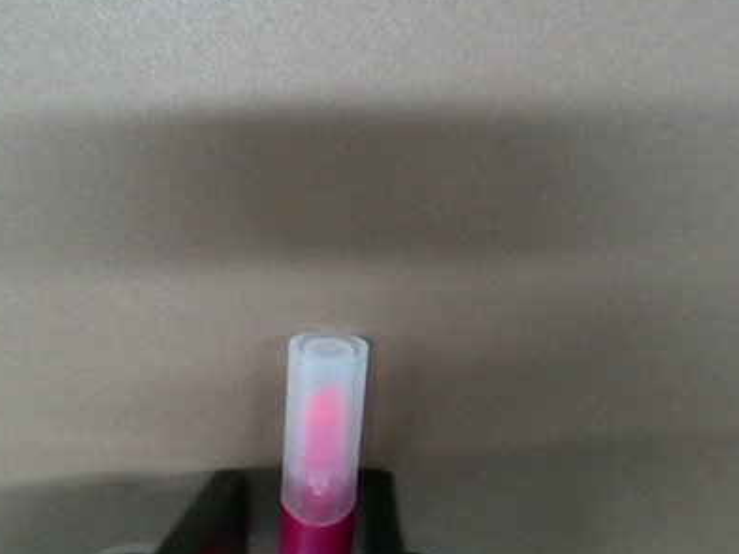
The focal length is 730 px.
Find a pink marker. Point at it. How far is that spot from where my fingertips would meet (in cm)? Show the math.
Where the fingertips would meet: at (295, 514), depth ≈ 16.4 cm
Pink marker: at (325, 389), depth ≈ 14.0 cm
Forward = object depth - fingertip depth = 14.0 - 16.4 = -2.4 cm
Right of the fingertips ≈ 0.7 cm
Down from the fingertips ≈ -3.3 cm
Total distance = √(forward² + right² + down²) = √((-2.4)² + 0.7² + (-3.3)²) = 4.1 cm
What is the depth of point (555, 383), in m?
0.15
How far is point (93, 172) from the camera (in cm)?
13.6
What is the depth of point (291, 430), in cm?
14.4
